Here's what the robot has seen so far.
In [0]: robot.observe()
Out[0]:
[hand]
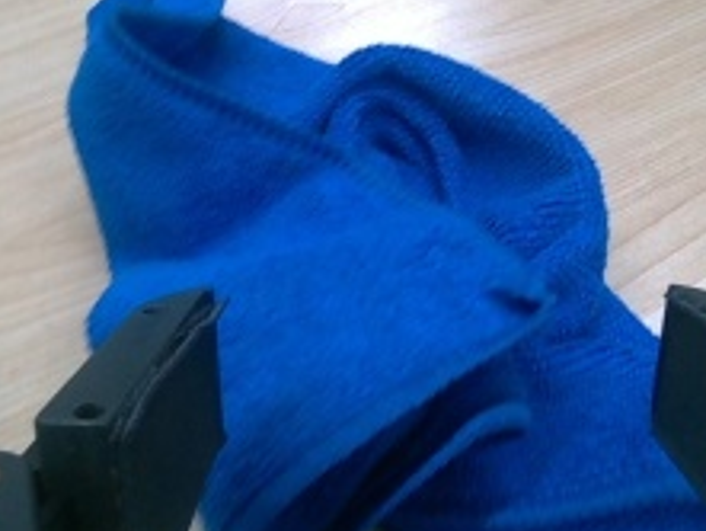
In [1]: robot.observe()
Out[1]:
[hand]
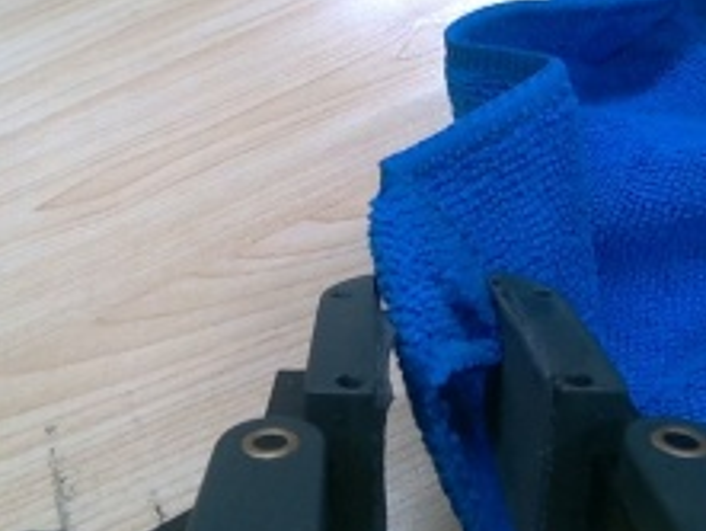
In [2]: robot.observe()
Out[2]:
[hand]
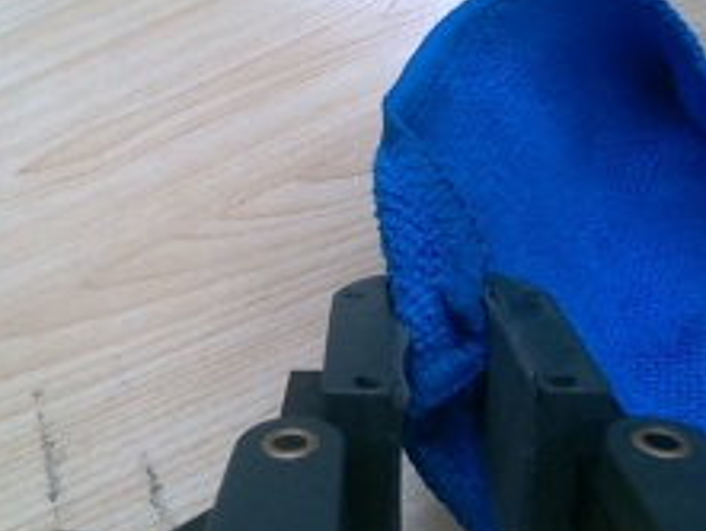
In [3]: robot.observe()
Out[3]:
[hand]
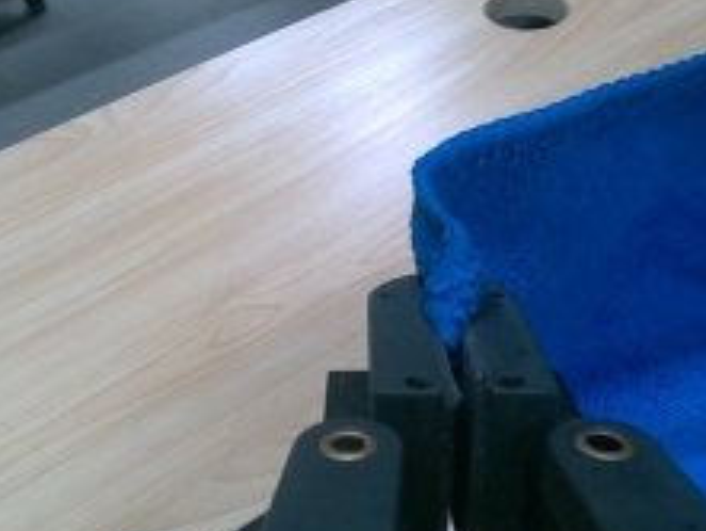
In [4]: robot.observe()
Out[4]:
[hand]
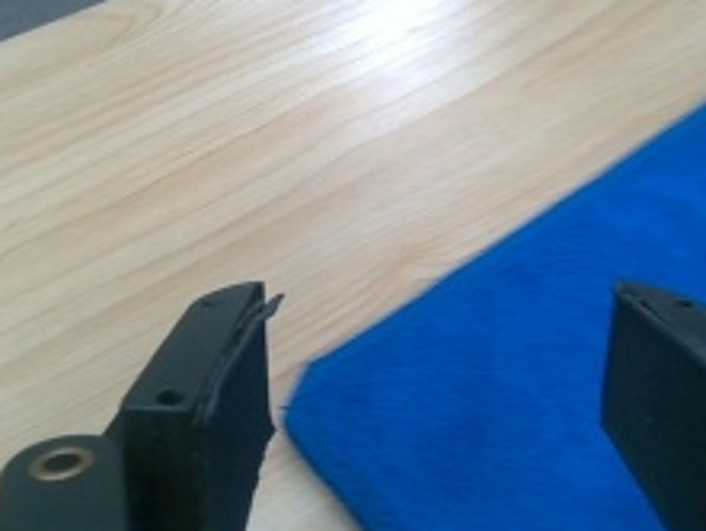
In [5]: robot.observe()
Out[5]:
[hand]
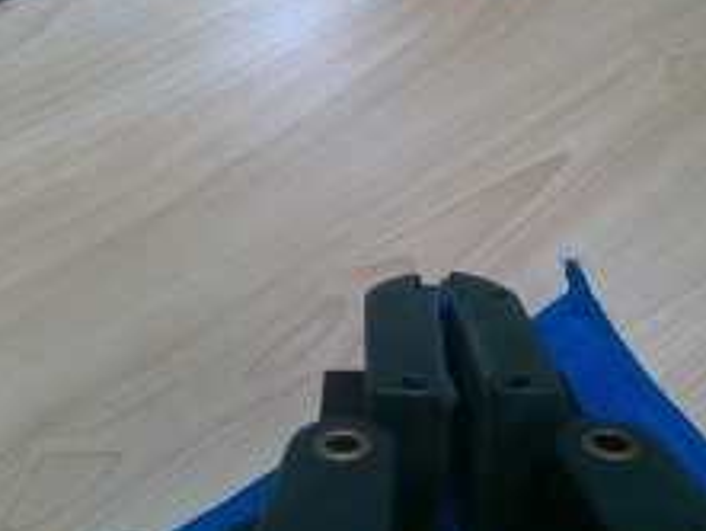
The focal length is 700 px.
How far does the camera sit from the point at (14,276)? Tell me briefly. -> Around 204 millimetres.
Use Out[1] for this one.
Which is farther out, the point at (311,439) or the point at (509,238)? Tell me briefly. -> The point at (509,238) is the more distant one.
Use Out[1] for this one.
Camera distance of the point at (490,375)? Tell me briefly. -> I'd say 90 millimetres.
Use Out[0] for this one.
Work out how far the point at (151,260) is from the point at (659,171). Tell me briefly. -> The distance is about 153 millimetres.
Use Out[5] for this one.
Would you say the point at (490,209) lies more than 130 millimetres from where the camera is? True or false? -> true
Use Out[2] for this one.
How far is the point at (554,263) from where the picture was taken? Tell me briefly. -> Depth: 128 millimetres.
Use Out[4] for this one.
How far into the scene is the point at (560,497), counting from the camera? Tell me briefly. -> 152 millimetres or so.
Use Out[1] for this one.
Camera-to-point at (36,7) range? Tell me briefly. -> Its depth is about 302 millimetres.
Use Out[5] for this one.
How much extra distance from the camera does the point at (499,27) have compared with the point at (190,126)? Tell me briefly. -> The point at (499,27) is 38 millimetres farther back.
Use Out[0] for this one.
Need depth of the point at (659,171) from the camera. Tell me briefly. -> Looks like 213 millimetres.
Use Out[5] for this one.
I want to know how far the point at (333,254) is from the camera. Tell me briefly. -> It's about 213 millimetres away.
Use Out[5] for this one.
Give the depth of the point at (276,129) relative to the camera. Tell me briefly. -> 241 millimetres.
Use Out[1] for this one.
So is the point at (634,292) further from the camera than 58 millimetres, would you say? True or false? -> true
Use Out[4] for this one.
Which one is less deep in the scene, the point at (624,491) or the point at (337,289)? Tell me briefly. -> I'd say the point at (624,491).
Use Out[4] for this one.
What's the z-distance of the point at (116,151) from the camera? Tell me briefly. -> I'd estimate 224 millimetres.
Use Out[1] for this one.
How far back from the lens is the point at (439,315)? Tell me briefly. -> It's 92 millimetres away.
